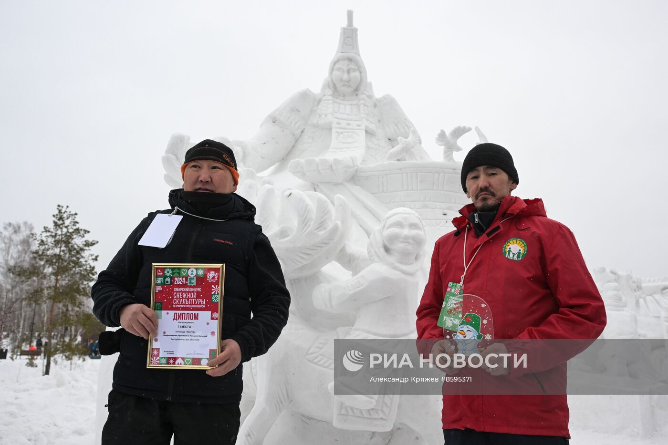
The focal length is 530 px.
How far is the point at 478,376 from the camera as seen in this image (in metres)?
1.61

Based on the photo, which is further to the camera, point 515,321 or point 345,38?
point 345,38

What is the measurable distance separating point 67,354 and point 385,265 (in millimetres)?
13609

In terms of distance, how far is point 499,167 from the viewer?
179 cm

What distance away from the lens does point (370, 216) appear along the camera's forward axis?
459cm

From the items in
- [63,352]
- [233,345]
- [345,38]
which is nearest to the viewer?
[233,345]

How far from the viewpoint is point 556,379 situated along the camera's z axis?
1.54 metres

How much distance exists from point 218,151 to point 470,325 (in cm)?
99

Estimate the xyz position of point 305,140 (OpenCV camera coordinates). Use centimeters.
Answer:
(-32, -90, 579)

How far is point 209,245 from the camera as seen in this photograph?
161cm

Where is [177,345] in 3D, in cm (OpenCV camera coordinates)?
(-44, 35, 148)

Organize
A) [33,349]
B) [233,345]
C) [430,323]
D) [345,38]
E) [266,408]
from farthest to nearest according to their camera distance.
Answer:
1. [33,349]
2. [345,38]
3. [266,408]
4. [430,323]
5. [233,345]

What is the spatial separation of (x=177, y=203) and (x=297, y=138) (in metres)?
4.22

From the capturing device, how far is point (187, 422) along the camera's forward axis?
4.82 feet

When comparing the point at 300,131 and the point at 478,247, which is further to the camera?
the point at 300,131

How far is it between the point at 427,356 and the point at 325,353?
112 centimetres

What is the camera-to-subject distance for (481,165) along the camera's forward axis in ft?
5.91

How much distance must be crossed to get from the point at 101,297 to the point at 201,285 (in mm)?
312

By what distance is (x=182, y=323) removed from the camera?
1.50m

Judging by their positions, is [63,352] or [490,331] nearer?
[490,331]

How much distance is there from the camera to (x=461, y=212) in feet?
6.16

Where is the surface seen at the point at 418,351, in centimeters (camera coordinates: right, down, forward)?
(28, 43, 175)

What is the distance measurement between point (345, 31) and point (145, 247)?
4715 mm
